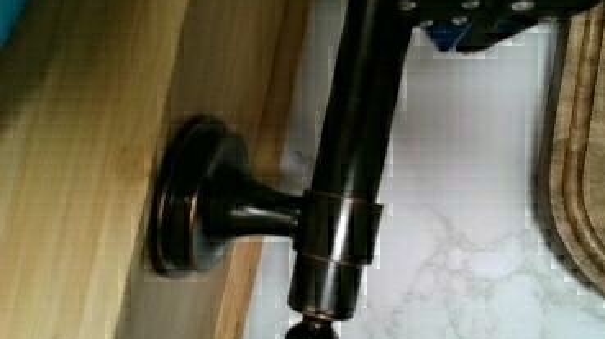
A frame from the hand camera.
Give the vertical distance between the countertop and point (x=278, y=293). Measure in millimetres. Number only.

0

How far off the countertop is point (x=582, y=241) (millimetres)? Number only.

15

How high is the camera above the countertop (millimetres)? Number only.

235

